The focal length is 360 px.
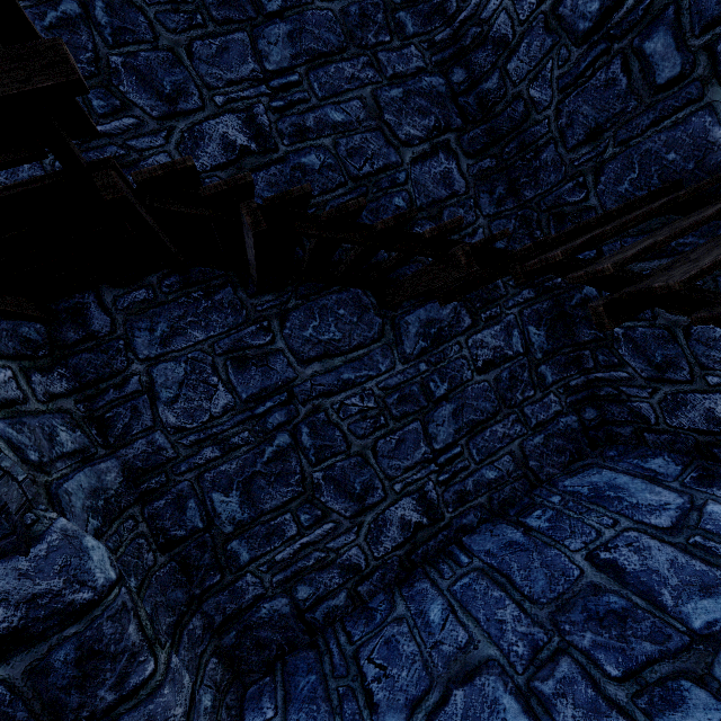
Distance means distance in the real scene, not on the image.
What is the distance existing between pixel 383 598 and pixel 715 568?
3.32m

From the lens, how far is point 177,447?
3.99m

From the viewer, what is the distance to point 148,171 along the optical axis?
7.07 ft

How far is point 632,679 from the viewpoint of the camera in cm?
269

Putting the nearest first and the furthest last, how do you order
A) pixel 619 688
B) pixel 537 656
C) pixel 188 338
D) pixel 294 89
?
pixel 619 688
pixel 537 656
pixel 188 338
pixel 294 89

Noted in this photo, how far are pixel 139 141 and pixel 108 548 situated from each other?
13.4ft

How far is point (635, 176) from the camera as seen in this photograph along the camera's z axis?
12.1 feet

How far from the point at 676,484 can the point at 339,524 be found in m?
3.98

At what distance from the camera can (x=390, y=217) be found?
2572mm

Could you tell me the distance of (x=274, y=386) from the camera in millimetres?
4258

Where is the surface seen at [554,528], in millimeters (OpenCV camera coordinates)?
(2348, 2035, 4355)

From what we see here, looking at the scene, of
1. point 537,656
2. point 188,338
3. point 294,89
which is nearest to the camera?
point 537,656

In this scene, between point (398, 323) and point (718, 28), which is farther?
point (398, 323)

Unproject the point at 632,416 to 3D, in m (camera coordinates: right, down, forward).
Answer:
(3.78, 0.77, 5.01)

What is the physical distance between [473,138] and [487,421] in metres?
3.90

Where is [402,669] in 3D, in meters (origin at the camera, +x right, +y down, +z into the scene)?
(0.41, 3.02, 3.52)

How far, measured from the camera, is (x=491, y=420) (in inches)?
197

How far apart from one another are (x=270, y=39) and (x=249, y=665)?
286 inches

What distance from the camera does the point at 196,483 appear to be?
404cm

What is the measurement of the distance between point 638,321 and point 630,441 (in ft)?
6.29

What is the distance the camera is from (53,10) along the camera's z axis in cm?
371

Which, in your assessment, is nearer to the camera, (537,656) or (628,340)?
(537,656)

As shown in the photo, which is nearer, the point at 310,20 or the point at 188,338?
the point at 188,338
